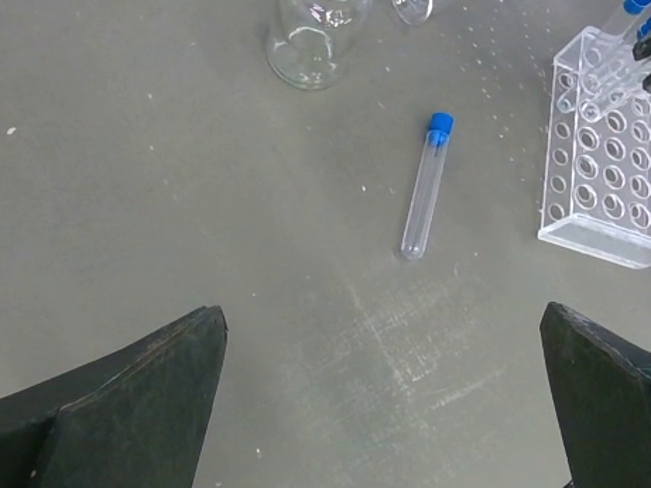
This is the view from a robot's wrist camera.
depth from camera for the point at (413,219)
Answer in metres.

0.299 m

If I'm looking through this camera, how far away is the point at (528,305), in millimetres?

303 mm

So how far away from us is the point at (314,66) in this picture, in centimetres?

29.6 cm

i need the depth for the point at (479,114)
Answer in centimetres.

33.0 cm

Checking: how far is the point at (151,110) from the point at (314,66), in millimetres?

86 mm

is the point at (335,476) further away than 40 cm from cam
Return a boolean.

false

